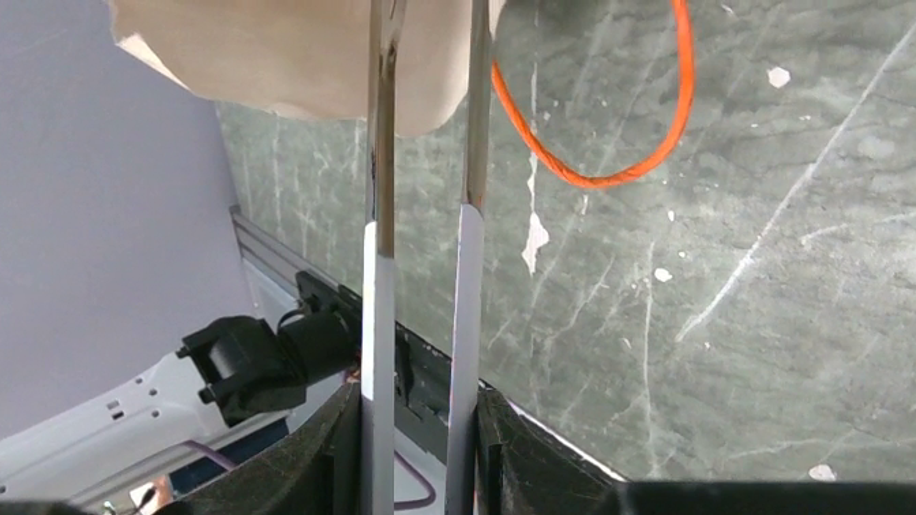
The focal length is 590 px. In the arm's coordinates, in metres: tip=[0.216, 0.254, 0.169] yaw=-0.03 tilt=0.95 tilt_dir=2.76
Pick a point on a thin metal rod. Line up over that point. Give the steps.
Thin metal rod: at (468, 432)
Spot straight below the gripper: (760, 236)
Offset right in the picture ≈ 0.024 m, after correcting for the viewing angle (in raw pixels, the point is left of the landing spot)
Offset up in the picture ≈ 0.009 m, after correcting for the viewing angle (in raw pixels, the point is below the landing spot)
Picture right, in the arm's axes = (cos(yaw), sin(yaw)) = (cos(-0.03), sin(-0.03)) = (1.000, -0.030)
Picture up, in the arm's axes = (-sin(yaw), cos(yaw)) = (0.030, 1.000)
Move = offset right * picture right + offset up * picture up = 0.024 * (1.000, -0.030) + 0.009 * (0.030, 1.000) = (0.024, 0.008) m
New position = tip + move = (0.216, 0.254) + (0.024, 0.008) = (0.240, 0.262) m
Distance to move = sqrt(0.024^2 + 0.008^2) = 0.025 m
Lined up before moving (within 0.02 m)? 0.025 >= 0.02, so no
